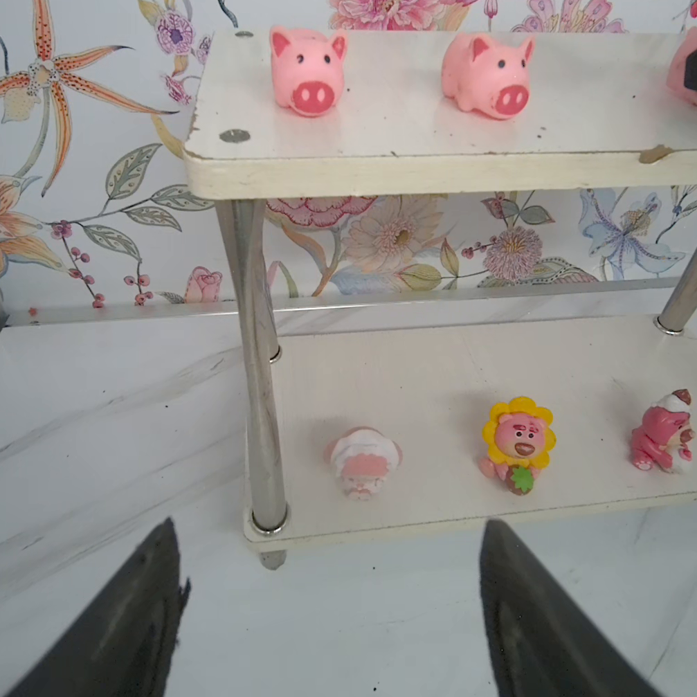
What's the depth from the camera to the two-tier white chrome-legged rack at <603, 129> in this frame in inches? 7.9
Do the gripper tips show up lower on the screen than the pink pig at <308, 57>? yes
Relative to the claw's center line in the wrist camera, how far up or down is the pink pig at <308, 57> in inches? up: 3.1
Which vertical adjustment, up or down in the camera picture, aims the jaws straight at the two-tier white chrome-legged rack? up
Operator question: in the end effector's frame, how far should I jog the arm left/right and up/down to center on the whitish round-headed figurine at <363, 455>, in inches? right: 0.9, down: 6.7
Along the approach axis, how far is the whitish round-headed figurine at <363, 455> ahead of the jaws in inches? 7.4
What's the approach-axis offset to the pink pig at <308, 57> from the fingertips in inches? 5.7
